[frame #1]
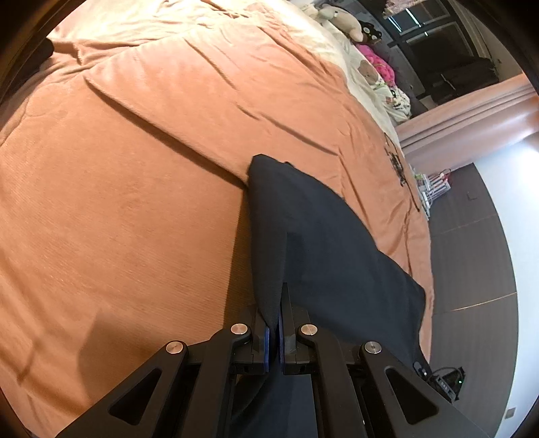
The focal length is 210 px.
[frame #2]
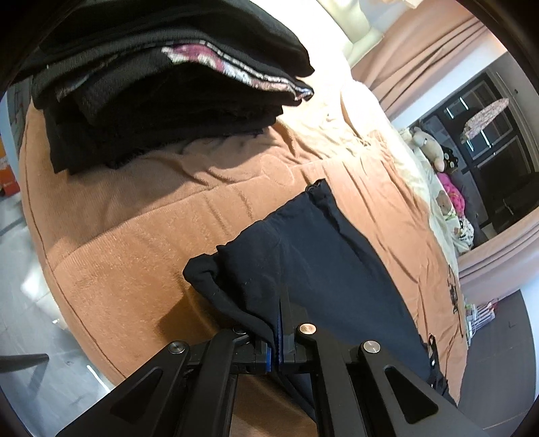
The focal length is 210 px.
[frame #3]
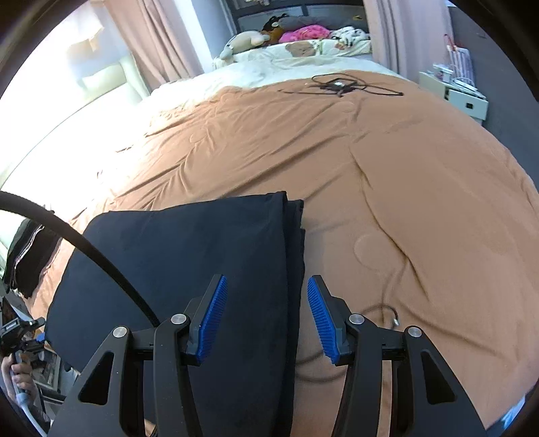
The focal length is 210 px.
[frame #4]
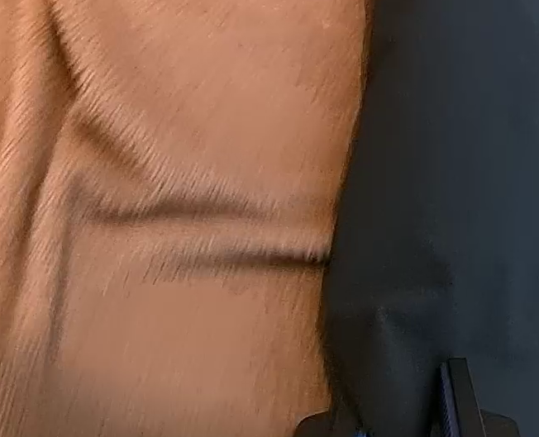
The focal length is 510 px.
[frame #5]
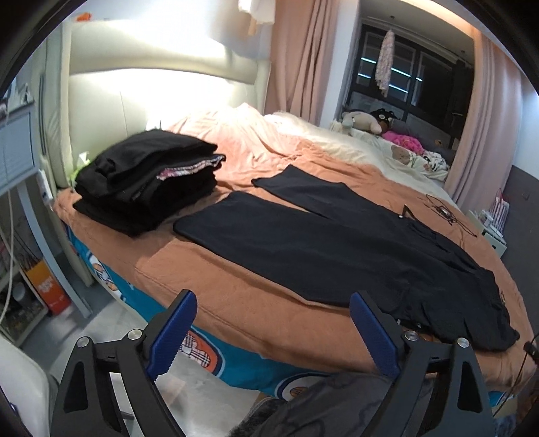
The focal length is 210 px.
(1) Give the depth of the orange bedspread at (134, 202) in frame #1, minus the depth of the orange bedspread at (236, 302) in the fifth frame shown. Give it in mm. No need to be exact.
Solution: -126
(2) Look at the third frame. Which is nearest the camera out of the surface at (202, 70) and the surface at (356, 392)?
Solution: surface at (356, 392)
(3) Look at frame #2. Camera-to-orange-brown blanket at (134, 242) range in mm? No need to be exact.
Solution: 112
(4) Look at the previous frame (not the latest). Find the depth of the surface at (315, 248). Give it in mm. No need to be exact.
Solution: 110
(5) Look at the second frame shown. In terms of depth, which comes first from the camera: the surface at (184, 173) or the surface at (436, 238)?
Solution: surface at (184, 173)
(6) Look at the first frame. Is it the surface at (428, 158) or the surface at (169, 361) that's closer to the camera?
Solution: surface at (169, 361)
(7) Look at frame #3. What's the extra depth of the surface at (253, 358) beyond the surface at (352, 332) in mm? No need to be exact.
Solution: 92
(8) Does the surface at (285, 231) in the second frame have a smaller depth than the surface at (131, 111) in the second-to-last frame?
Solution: No
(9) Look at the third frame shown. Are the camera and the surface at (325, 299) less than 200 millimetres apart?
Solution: Yes
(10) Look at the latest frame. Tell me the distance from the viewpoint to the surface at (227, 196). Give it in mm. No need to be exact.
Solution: 473
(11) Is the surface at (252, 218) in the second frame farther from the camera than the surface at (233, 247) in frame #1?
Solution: Yes
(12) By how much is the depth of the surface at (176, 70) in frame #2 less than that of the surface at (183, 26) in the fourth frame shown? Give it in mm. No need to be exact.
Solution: 39
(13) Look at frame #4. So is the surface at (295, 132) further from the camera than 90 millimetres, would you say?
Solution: Yes
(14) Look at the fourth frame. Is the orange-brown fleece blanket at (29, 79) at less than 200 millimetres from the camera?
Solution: Yes
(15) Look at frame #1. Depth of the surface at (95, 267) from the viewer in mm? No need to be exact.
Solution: 91
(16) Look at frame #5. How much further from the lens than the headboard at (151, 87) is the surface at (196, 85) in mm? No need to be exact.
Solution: 237
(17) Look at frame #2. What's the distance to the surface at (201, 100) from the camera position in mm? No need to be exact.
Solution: 118
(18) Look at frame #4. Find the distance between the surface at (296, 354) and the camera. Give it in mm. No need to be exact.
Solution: 102
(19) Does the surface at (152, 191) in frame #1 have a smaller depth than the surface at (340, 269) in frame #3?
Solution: Yes
